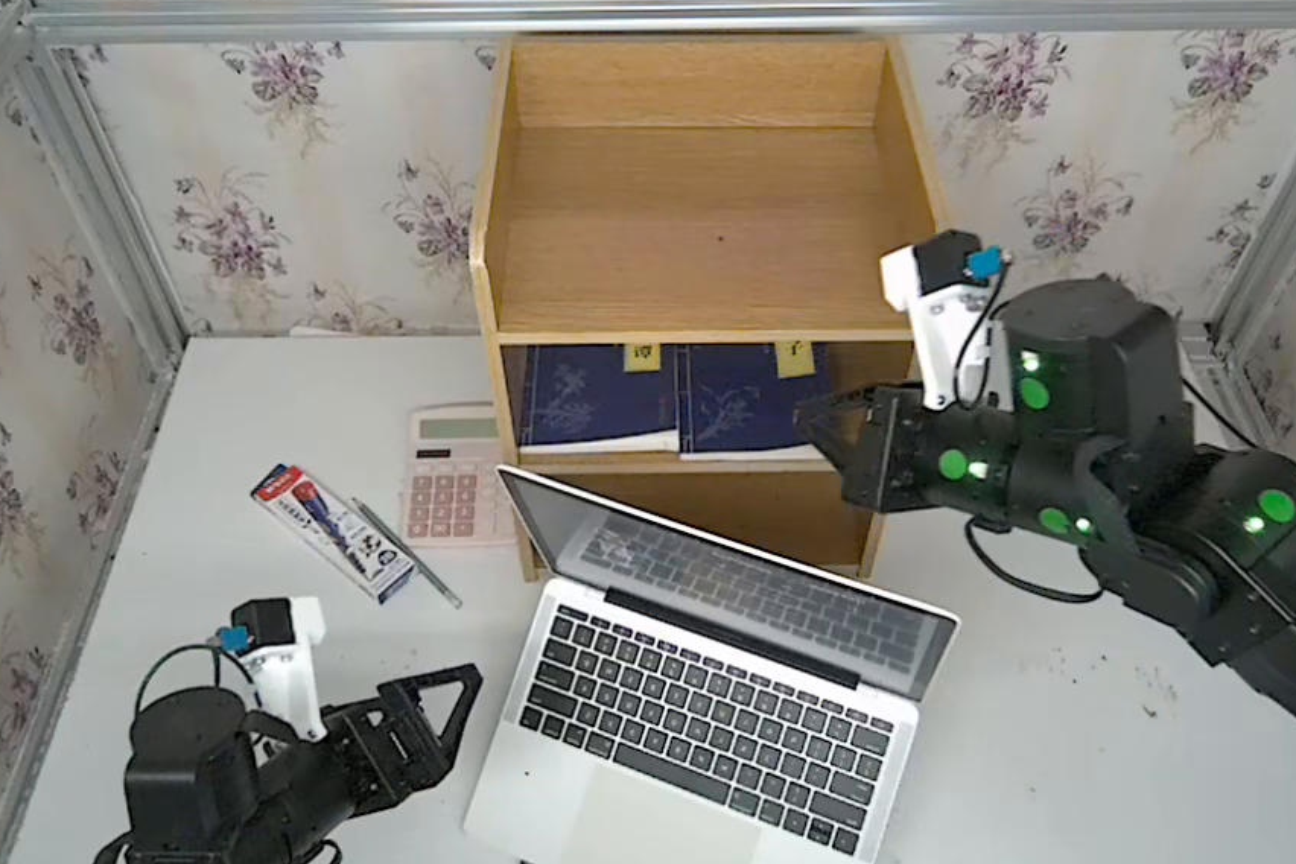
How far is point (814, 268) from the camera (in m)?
0.832
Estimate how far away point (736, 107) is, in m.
0.931
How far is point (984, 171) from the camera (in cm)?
113.2
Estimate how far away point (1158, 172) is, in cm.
113.9
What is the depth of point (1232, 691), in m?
0.962
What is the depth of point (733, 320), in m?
0.792
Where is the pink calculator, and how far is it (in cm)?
(460, 490), 106.9 cm
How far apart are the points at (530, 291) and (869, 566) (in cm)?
41.7
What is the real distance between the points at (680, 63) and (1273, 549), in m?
0.613
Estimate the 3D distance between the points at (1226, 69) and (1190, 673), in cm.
56.4
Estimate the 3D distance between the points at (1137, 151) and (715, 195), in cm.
49.6
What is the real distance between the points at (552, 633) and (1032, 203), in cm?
68.3
